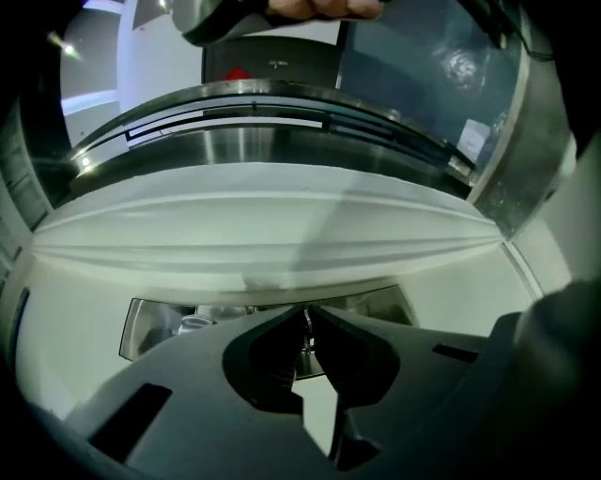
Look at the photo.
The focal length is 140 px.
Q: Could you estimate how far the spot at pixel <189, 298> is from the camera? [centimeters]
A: 10.8 cm
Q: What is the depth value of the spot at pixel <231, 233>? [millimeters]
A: 132 mm
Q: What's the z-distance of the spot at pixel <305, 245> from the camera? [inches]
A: 5.4 in
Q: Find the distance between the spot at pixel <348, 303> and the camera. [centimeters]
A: 12.4 cm
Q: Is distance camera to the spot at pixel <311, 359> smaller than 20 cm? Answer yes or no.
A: Yes
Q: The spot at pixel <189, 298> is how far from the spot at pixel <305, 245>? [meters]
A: 0.126 m
